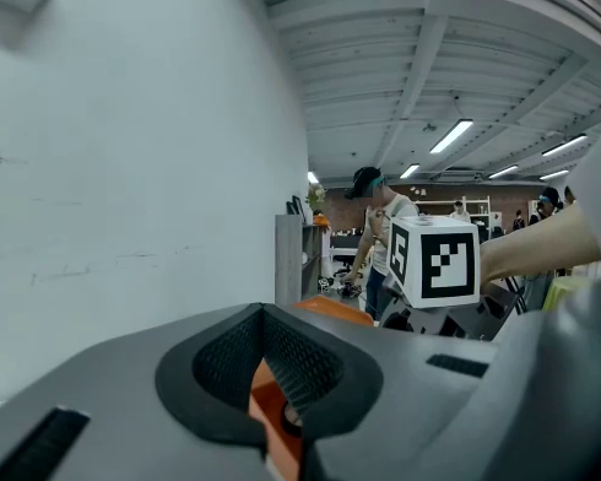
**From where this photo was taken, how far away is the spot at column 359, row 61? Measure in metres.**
I'd estimate 1.379 m.

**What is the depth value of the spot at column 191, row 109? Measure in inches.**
Maybe 13.0 in.

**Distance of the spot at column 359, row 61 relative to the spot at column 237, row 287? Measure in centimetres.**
Estimated: 225.4 cm.

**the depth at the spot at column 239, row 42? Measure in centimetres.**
Close to 47.9 cm.

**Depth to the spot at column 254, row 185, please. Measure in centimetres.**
The camera is 68.6 cm from the spot at column 254, row 185.

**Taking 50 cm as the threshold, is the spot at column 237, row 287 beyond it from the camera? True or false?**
true

